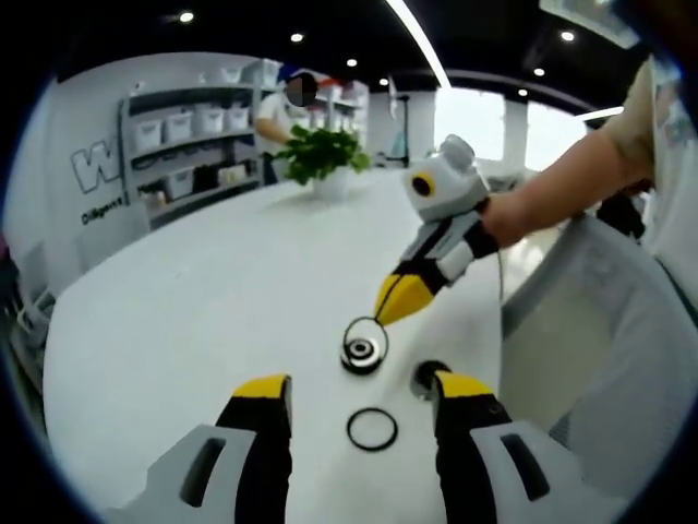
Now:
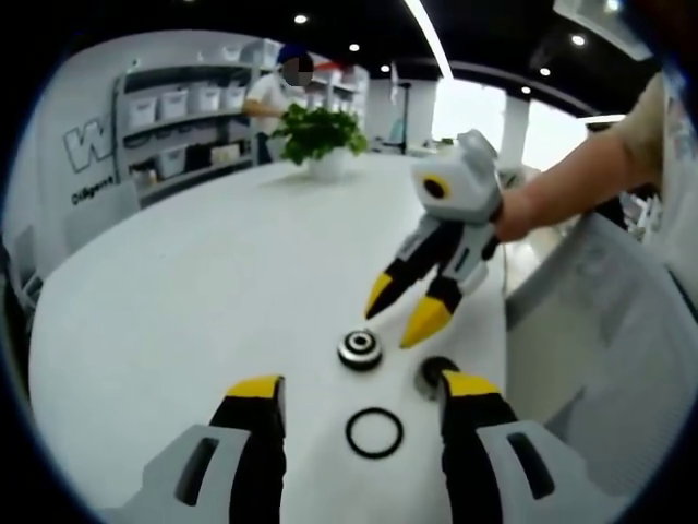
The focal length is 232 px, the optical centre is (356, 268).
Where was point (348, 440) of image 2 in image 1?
[348, 436]
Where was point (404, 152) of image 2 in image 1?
[406, 165]
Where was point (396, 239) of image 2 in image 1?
[397, 250]
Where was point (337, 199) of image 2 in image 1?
[341, 217]
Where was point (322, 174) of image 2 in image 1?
[326, 193]
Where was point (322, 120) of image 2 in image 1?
[323, 141]
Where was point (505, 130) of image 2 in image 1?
[505, 135]
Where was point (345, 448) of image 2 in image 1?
[345, 443]
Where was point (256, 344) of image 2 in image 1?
[266, 353]
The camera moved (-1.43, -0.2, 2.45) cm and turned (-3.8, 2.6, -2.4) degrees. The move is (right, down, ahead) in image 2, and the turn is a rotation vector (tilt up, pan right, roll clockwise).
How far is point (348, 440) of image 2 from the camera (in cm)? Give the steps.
Match in image 1: (348, 436)
Lens distortion: too large to triangulate
Depth ≈ 14.7 cm
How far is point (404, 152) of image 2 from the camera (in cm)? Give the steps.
Match in image 1: (406, 165)
Lens distortion: too large to triangulate
Depth ≈ 196.8 cm
